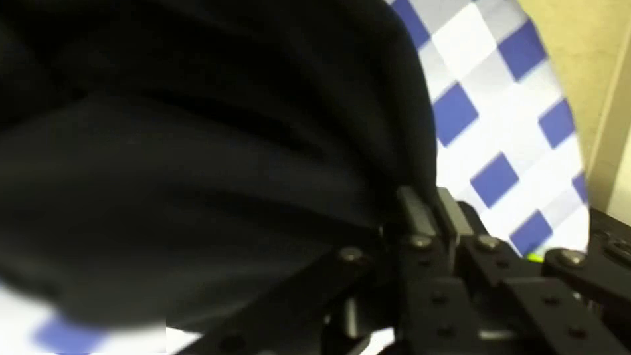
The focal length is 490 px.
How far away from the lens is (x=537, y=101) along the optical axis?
400 mm

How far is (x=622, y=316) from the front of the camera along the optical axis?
0.108 meters

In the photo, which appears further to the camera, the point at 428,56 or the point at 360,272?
the point at 428,56

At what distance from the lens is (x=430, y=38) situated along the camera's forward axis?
1.181 feet

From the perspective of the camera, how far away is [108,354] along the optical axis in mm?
403

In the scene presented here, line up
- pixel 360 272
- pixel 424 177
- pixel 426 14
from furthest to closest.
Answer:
1. pixel 426 14
2. pixel 424 177
3. pixel 360 272

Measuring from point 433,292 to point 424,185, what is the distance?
0.071m

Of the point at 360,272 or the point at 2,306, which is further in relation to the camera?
the point at 2,306

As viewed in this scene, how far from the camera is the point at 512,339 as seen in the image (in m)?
0.097

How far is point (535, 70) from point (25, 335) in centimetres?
44.6

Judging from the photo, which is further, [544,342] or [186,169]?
[186,169]

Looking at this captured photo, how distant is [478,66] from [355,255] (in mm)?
301

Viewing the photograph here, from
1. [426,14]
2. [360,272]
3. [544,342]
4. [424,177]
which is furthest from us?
[426,14]

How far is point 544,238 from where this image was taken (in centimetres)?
45.7

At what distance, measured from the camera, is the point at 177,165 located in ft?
0.684

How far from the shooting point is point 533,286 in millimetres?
101

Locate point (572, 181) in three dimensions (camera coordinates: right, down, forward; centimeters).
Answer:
(23.7, 0.4, 44.1)

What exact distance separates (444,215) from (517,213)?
32.2 centimetres

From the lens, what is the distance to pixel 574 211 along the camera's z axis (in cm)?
45.5

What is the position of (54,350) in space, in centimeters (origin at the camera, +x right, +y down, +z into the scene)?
(-20.1, 13.3, 38.7)

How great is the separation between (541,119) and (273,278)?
0.981 ft

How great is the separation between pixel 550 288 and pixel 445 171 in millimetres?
311

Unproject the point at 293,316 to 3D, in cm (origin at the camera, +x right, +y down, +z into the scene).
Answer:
(-0.4, 2.8, 9.9)
